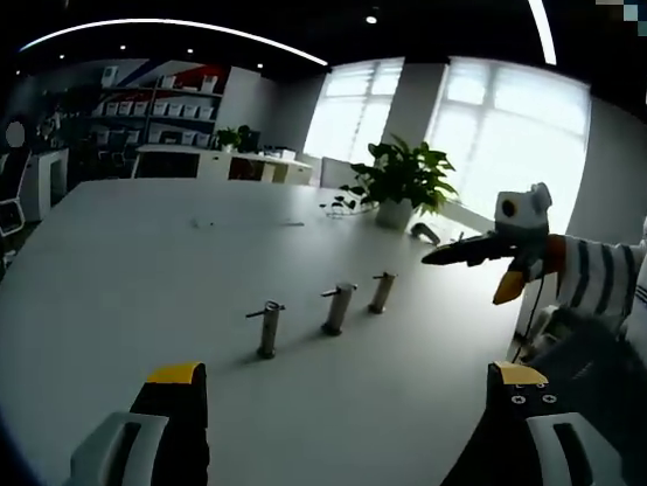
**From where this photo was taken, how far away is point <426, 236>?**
88.3 centimetres

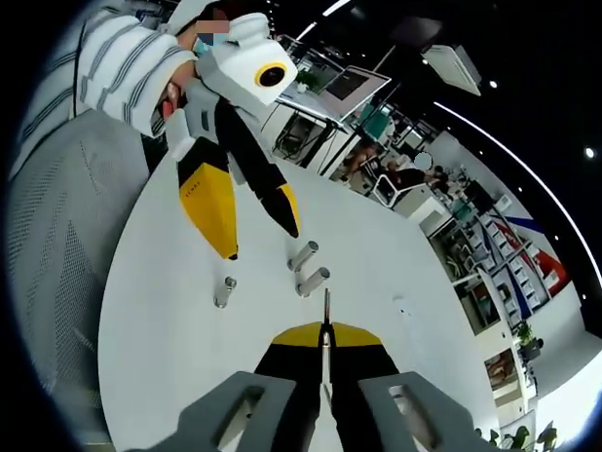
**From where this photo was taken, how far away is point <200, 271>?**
25.9 centimetres

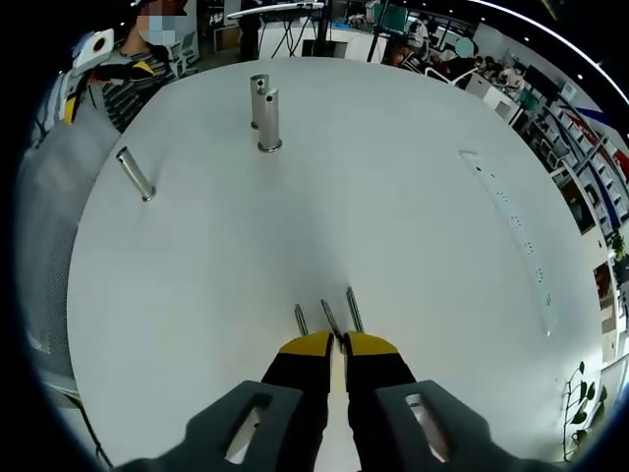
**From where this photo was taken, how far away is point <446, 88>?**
47.3 centimetres

